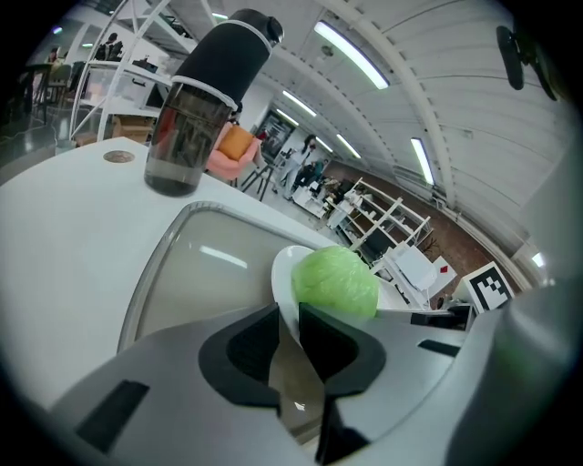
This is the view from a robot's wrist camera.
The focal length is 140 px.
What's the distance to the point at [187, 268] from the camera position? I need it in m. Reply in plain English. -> The point at [187, 268] lies at roughly 0.10 meters from the camera.
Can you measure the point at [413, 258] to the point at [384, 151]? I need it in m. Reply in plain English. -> The actual distance between the point at [413, 258] and the point at [384, 151] is close to 3.62 meters.
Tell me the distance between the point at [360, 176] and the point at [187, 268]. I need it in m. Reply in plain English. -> Between the point at [360, 176] and the point at [187, 268], the distance is 6.19 meters.
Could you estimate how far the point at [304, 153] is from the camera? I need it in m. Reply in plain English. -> The point at [304, 153] is at a depth of 3.00 meters.
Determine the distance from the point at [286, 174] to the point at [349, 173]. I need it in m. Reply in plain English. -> The point at [286, 174] and the point at [349, 173] sit about 3.48 meters from each other.
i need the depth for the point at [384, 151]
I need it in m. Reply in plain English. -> The point at [384, 151] has a depth from the camera of 3.09 meters.
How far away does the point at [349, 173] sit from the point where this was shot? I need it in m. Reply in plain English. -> The photo places the point at [349, 173] at a depth of 5.32 meters.
